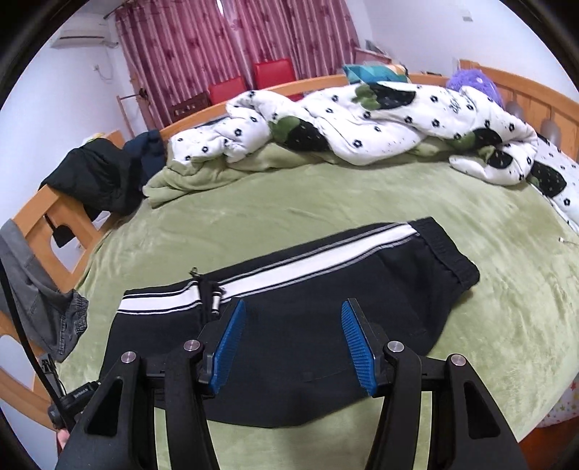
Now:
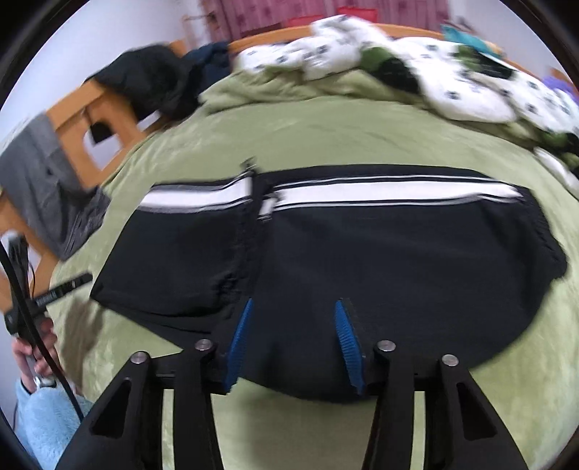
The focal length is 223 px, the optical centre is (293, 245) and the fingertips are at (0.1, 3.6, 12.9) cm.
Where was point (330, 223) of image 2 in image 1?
[261, 306]
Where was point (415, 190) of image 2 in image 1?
[322, 261]
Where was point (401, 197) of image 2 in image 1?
[312, 271]
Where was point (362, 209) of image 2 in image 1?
[283, 289]
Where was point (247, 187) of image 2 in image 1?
[197, 293]
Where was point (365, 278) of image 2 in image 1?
[292, 341]
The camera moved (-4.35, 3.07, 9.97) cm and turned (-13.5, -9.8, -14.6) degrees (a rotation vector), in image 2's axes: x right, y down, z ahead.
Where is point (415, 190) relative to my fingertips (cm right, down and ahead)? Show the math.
Match in image 1: (322, 261)
Lens distortion: too large to triangulate
Estimated depth ≈ 24.2 cm
Right of the camera ≈ 15.2 cm
Down from the camera ≈ -6.9 cm
Offset = (right, down, depth) - fingertips = (15.2, -6.9, 24.2) - (0.1, 3.6, 12.9) = (15.1, -10.5, 11.3) cm
Between the fingers? no
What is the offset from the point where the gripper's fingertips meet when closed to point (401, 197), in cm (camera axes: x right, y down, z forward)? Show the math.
Match in image 1: (312, 271)
Lens distortion: too large to triangulate
Estimated depth ≈ 24.1 cm
Right of the camera ≈ 13.0 cm
Down from the camera ≈ -5.7 cm
Offset = (right, down, depth) - fingertips = (13.0, -5.7, 24.1) - (0.1, 3.6, 12.9) = (12.9, -9.3, 11.2) cm
Between the fingers? no
